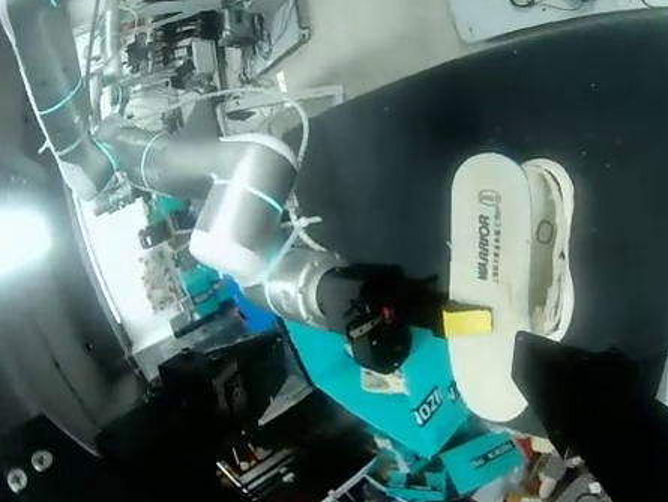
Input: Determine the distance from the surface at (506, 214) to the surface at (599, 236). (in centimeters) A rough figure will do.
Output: The surface at (506, 214) and the surface at (599, 236) are 20 centimeters apart.
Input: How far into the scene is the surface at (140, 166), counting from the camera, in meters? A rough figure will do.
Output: The surface at (140, 166) has a depth from the camera of 0.42 meters.
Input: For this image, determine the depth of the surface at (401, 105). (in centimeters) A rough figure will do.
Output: The depth of the surface at (401, 105) is 43 centimeters.
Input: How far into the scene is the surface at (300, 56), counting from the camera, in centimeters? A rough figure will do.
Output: The z-distance from the camera to the surface at (300, 56) is 164 centimeters.
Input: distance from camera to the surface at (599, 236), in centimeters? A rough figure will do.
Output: The camera sees the surface at (599, 236) at a depth of 27 centimeters.
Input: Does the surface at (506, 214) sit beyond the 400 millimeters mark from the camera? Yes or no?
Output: no
